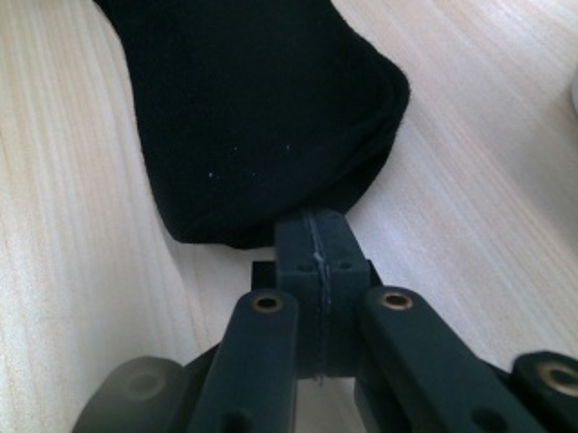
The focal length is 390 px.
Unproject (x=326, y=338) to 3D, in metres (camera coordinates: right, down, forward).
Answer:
(0.007, 0.022, 0.071)

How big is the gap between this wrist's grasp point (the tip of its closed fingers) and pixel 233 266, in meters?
0.022

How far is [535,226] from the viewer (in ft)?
0.389

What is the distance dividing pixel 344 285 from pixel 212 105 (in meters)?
0.079

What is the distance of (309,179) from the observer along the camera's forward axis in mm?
98

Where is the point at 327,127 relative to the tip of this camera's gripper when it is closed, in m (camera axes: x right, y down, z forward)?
(0.007, -0.032, -0.002)

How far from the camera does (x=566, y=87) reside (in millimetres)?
139

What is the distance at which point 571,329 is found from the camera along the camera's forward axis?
0.106m

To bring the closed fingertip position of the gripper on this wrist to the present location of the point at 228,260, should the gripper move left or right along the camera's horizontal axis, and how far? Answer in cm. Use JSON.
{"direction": "left", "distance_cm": 2.2}

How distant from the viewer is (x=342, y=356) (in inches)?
2.81

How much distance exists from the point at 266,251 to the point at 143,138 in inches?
2.43

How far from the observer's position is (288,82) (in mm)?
124

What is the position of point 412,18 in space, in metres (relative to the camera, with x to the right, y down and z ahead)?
(0.049, -0.078, 0.157)

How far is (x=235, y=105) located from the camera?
0.122 m

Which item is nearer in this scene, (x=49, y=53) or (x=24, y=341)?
(x=24, y=341)

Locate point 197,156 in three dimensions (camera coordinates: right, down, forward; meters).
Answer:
(-0.026, -0.017, 0.113)

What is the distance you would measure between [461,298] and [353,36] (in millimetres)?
92

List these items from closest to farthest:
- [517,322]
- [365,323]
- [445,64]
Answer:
[365,323] < [517,322] < [445,64]

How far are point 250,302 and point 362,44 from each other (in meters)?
0.102

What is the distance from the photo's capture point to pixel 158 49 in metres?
0.148

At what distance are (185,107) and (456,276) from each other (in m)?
0.097

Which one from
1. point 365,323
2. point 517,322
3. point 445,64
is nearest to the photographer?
point 365,323

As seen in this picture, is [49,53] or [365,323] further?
[49,53]

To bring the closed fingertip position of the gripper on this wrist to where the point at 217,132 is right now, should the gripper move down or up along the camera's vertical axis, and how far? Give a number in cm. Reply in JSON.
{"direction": "up", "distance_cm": 3.1}

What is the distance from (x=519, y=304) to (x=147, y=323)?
0.339 ft

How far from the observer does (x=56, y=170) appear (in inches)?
5.23

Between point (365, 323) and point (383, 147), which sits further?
point (383, 147)
